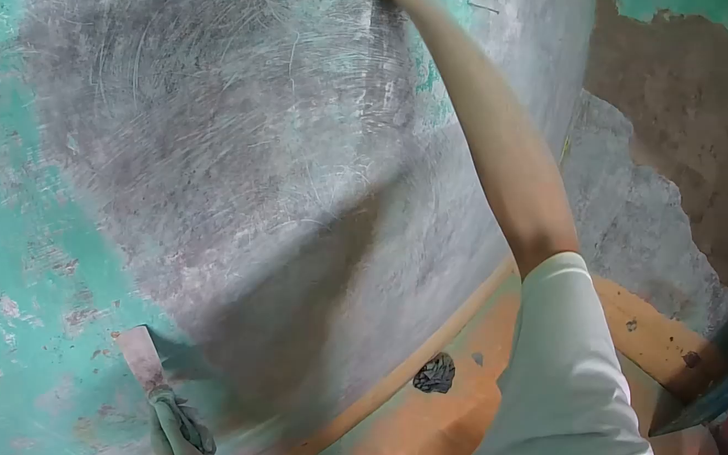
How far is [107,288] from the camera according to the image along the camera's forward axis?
0.258 meters

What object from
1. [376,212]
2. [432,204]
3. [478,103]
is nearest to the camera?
[478,103]

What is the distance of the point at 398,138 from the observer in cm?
48.5

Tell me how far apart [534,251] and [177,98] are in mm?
321

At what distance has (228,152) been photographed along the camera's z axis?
29.1 centimetres

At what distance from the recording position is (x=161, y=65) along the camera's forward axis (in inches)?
7.96

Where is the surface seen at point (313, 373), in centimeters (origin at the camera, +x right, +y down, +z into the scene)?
(-10.5, 32.9, 70.6)

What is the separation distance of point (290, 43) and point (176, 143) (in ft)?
0.456

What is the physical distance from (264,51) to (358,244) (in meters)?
0.348

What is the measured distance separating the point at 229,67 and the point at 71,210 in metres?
0.183

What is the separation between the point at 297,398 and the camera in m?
0.728

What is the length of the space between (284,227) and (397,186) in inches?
8.73

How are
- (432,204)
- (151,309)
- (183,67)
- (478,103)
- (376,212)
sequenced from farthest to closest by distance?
1. (432,204)
2. (376,212)
3. (151,309)
4. (478,103)
5. (183,67)

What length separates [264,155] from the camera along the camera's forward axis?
1.067ft

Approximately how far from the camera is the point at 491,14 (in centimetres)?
51.2

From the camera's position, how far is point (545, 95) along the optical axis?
1027 millimetres

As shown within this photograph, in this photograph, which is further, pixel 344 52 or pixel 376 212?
pixel 376 212

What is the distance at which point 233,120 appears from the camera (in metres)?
0.278

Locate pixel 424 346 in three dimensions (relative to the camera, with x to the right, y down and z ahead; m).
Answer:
(0.278, 0.526, 1.428)

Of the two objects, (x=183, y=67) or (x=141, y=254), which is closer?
(x=183, y=67)

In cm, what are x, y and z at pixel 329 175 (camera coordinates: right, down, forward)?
(-4.2, -6.4, 41.7)

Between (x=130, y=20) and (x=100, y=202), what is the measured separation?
15.0 cm

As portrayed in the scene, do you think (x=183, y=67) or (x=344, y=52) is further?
(x=344, y=52)
